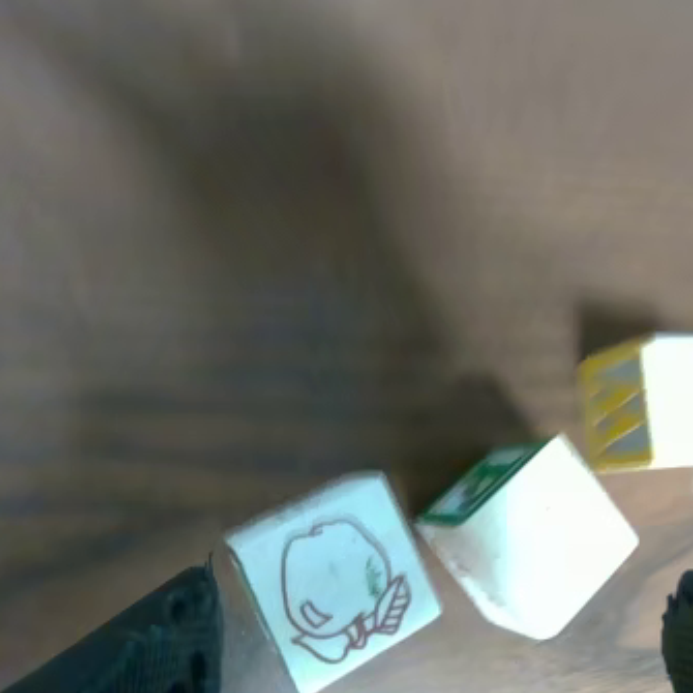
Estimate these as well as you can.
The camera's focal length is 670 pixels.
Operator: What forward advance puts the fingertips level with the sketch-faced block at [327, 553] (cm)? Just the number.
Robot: 2.4
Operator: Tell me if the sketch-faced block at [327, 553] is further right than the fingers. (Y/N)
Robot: N
